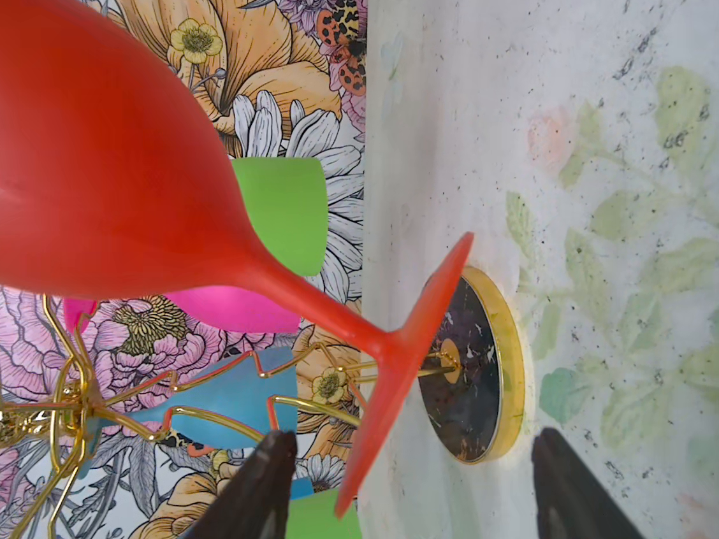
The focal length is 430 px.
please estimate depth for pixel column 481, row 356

33.9 cm.

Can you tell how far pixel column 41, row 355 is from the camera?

63.7 cm.

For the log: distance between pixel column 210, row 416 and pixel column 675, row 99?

31.7 cm.

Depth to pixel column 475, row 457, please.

35.3 cm.

